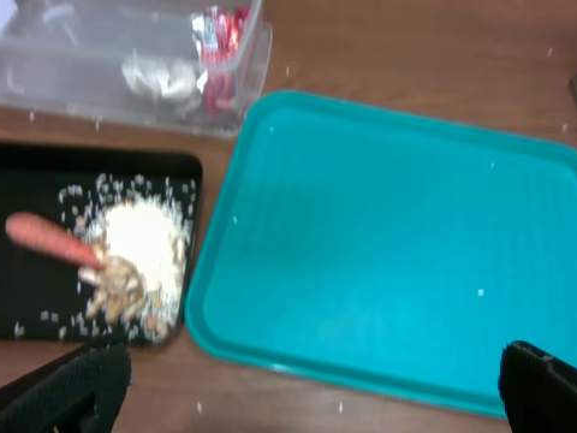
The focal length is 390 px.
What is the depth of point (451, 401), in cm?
32.8
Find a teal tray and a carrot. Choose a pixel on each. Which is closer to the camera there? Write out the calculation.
Teal tray: pixel (409, 244), depth ~ 40.1 cm
Carrot: pixel (33, 232), depth ~ 35.0 cm
Comparison: 35.0 < 40.1
Closer to the camera: carrot
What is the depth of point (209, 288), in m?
0.367
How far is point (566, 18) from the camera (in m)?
0.583
